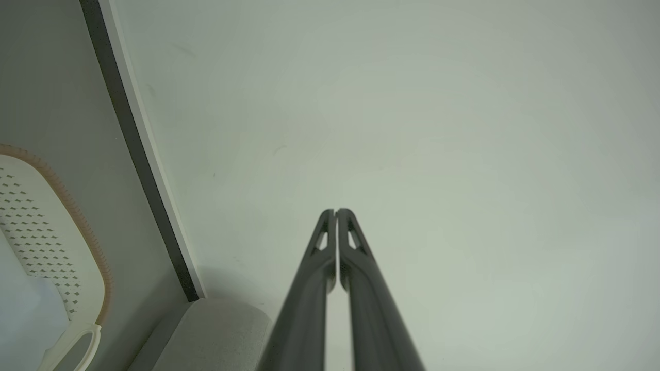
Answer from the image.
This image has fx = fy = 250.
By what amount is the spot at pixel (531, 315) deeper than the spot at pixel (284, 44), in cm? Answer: 36.9
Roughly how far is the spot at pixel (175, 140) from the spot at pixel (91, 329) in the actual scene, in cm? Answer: 40.9
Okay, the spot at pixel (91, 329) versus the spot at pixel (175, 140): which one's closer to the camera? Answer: spot at pixel (91, 329)
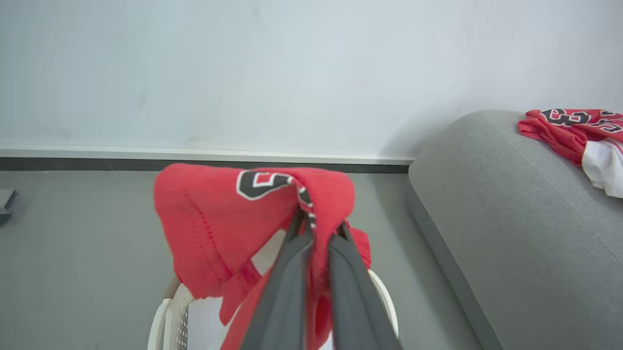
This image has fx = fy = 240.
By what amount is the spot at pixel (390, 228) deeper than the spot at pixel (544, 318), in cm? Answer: 30.5
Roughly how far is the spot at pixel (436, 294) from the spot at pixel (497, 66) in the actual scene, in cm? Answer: 57.9
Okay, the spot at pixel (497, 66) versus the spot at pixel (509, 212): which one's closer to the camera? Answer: spot at pixel (509, 212)
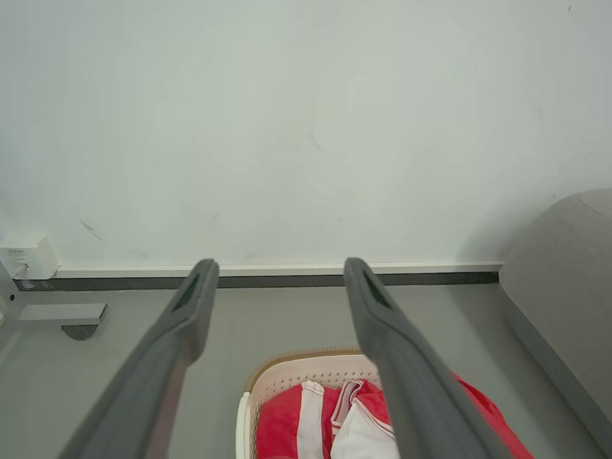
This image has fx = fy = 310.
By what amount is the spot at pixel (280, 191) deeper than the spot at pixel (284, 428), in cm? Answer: 22.6
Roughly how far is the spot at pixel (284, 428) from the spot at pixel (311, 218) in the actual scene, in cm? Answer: 40.9
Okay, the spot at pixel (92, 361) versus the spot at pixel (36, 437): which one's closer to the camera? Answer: spot at pixel (36, 437)
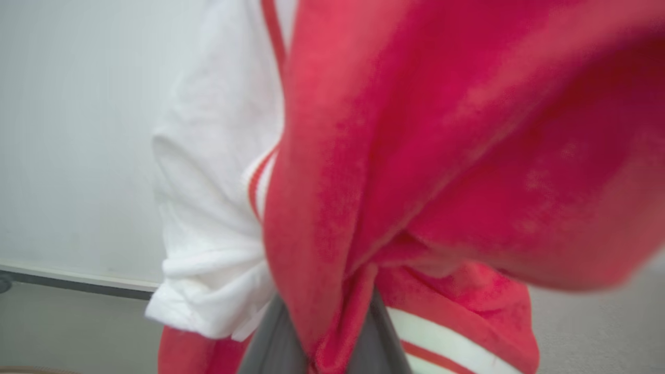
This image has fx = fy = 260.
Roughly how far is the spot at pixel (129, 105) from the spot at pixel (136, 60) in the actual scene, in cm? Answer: 8.6
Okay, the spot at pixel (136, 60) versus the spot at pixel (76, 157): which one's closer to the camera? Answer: spot at pixel (136, 60)
